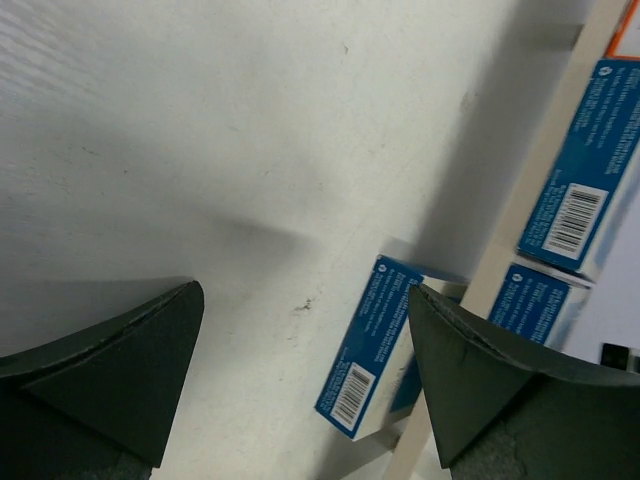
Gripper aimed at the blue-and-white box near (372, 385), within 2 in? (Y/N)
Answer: N
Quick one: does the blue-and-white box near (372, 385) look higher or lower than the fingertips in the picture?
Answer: lower
